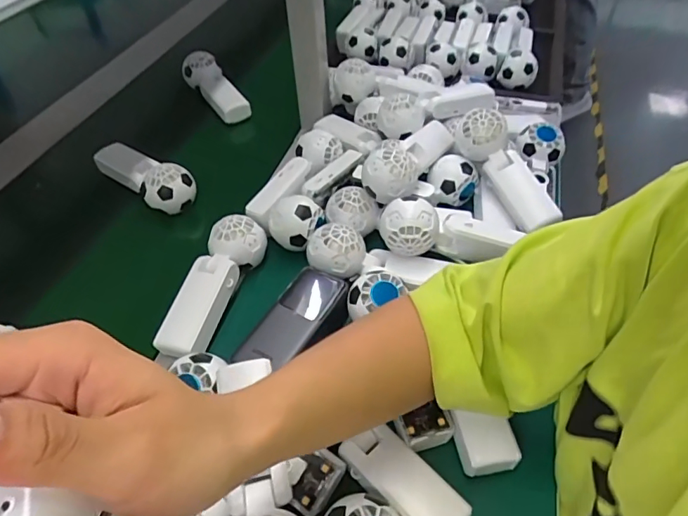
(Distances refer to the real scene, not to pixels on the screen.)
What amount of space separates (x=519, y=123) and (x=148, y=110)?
0.60m

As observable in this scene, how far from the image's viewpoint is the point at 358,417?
0.29 metres

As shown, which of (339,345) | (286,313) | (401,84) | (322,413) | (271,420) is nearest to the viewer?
(271,420)

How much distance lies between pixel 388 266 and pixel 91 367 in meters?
0.38

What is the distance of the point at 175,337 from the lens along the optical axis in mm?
464

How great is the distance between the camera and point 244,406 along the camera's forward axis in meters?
0.21

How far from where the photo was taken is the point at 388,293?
458mm

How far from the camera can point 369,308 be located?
1.495 ft

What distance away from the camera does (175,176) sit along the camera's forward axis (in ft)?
1.99

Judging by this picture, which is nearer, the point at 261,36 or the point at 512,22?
the point at 261,36

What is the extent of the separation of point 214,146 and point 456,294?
606mm

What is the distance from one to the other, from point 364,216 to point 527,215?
0.598 feet

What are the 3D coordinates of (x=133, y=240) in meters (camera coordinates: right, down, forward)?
(-0.283, -0.024, 0.661)

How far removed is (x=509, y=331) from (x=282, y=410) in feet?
0.55

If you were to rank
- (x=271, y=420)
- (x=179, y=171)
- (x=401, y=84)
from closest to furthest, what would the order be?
1. (x=271, y=420)
2. (x=179, y=171)
3. (x=401, y=84)

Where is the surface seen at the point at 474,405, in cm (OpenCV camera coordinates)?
(9.7, 10.9, 35.1)

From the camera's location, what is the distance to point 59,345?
160mm

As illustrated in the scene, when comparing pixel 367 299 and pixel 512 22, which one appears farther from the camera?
pixel 512 22

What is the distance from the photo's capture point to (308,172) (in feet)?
2.00

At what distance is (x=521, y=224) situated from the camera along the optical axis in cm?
52.4

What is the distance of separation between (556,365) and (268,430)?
0.20 meters

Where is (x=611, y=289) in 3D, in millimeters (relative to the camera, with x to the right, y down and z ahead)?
(151, 18, 263)

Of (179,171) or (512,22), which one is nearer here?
(179,171)
